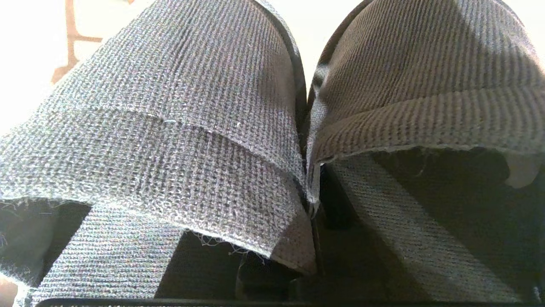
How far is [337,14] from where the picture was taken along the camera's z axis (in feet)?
1.291
